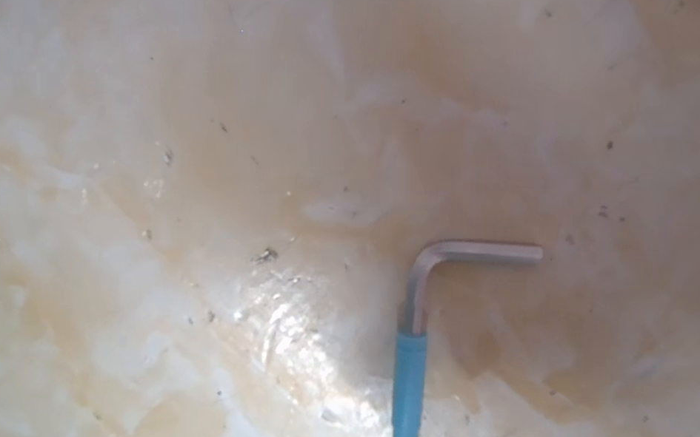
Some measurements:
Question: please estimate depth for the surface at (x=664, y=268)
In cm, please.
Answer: 11

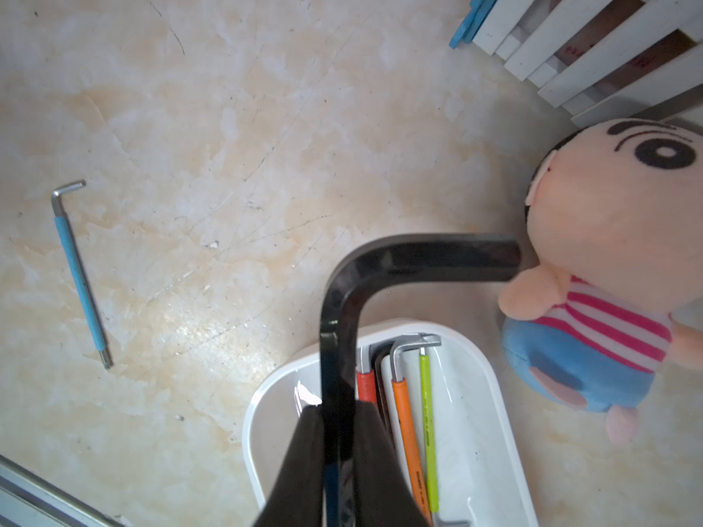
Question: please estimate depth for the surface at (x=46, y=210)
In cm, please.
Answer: 24

